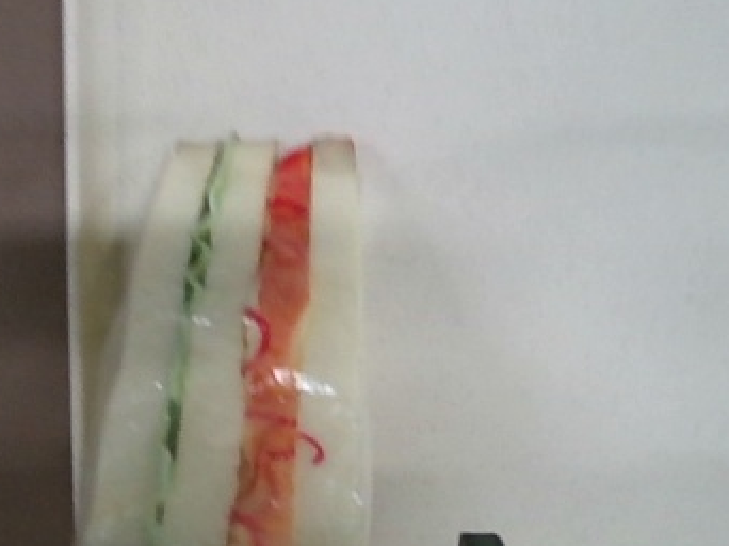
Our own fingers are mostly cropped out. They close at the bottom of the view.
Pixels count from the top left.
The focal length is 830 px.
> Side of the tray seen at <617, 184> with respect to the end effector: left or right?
right
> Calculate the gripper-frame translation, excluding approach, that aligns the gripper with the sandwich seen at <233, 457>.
0.3 centimeters right, 1.9 centimeters up
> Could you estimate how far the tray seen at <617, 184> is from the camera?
around 21.7 centimeters
